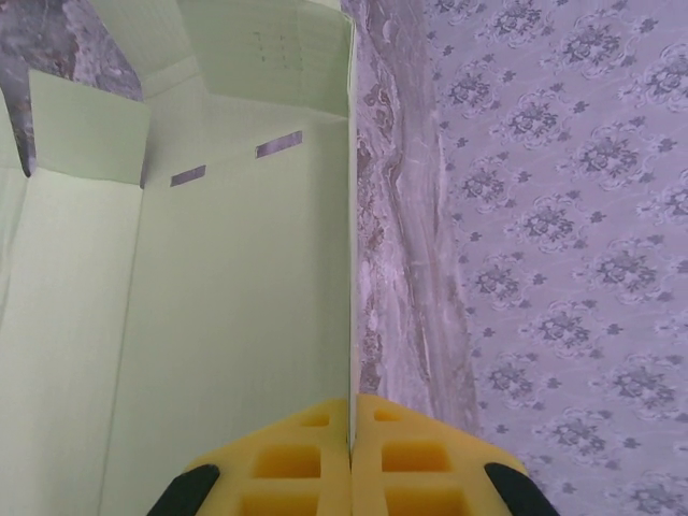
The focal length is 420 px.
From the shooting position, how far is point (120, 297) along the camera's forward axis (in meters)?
0.154

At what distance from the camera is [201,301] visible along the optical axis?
0.143 metres

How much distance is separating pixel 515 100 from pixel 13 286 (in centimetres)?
48.9

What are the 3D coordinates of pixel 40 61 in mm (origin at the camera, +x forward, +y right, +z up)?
(170, -125, 81)

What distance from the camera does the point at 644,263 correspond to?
0.410 meters

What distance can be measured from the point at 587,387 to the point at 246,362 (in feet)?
1.436

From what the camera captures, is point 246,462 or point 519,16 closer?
point 246,462

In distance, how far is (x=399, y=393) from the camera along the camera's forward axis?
1.167 ft

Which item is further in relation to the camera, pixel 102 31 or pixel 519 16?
pixel 519 16

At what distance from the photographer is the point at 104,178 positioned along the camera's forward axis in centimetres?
15.6

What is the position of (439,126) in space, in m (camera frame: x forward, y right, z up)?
(0.499, 0.112, 0.157)

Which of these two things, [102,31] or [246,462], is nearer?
[246,462]

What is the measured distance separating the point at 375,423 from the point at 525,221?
448 millimetres

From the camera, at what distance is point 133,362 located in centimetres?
14.9

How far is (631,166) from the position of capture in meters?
0.412

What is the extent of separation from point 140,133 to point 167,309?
0.207 feet

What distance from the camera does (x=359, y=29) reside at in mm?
377

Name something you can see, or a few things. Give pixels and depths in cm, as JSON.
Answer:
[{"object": "box", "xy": [215, 301], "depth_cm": 14.1}]
